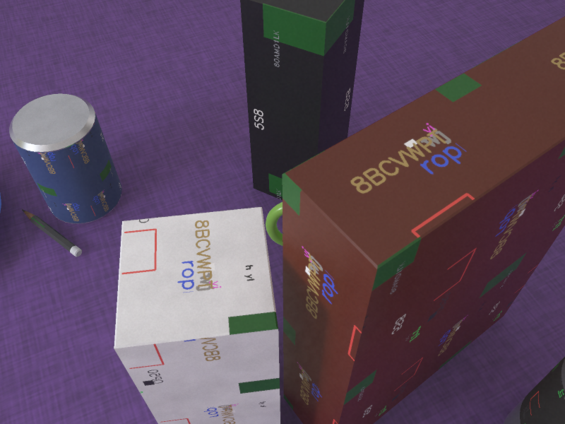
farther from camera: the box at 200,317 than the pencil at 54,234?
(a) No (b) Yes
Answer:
a
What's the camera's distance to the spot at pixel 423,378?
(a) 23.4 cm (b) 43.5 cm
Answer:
b
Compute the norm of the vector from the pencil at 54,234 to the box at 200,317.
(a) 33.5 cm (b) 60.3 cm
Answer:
a
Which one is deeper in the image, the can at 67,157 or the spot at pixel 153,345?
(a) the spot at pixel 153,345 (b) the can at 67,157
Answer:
b
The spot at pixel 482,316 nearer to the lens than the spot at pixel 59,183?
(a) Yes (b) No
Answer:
a
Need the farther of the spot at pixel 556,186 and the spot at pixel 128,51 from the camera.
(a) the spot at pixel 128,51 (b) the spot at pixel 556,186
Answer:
a
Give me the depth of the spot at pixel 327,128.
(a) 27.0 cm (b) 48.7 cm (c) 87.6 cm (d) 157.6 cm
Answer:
b
